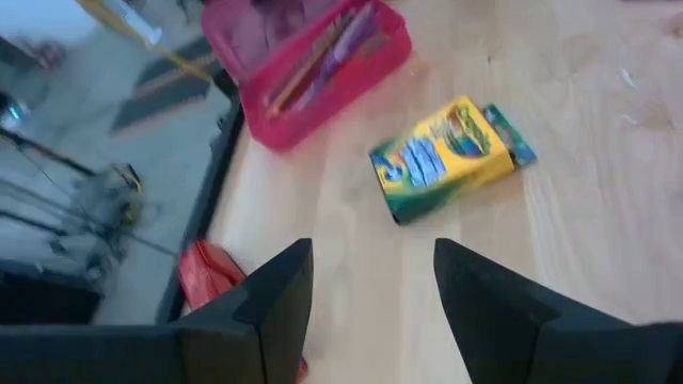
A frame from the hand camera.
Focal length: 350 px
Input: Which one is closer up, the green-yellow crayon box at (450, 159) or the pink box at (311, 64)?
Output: The green-yellow crayon box
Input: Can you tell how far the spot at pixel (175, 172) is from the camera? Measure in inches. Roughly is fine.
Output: 90 in
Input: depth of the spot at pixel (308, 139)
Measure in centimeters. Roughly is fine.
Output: 40 cm
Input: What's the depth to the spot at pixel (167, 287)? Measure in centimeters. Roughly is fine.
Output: 37 cm
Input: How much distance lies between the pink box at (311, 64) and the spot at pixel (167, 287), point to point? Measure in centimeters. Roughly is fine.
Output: 32 cm
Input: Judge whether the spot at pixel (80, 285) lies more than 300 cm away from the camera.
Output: No
